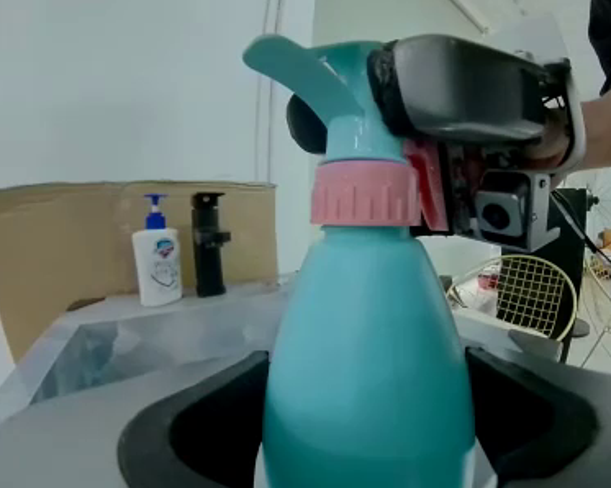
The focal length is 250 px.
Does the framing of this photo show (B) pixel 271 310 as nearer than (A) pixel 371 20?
Yes

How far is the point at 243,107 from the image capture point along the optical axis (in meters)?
0.536

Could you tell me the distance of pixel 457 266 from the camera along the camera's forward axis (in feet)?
4.438

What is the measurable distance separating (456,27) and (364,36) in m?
1.064

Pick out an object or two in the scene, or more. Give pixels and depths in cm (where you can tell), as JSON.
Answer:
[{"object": "teal spray bottle", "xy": [367, 339]}, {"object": "ribbed pink collar", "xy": [364, 195]}, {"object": "soap dispenser", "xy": [156, 261], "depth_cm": 38.1}]

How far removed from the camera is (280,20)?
1.692 feet

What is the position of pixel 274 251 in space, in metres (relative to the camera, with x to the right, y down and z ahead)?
(-0.073, 0.017, 0.592)

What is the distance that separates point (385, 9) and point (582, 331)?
6.865ft

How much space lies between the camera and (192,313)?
386 millimetres

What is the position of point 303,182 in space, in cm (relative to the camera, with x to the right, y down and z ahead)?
(-0.7, -15.2, 60.9)

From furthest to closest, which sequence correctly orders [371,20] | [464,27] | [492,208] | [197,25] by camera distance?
[464,27]
[371,20]
[197,25]
[492,208]

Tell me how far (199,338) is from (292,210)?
345 millimetres

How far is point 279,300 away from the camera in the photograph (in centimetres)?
45.3

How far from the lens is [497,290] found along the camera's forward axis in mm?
989

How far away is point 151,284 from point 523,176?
472 millimetres

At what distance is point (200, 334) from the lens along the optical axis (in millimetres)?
391

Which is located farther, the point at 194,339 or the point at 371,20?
the point at 371,20

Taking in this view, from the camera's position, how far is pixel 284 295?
45.8 centimetres
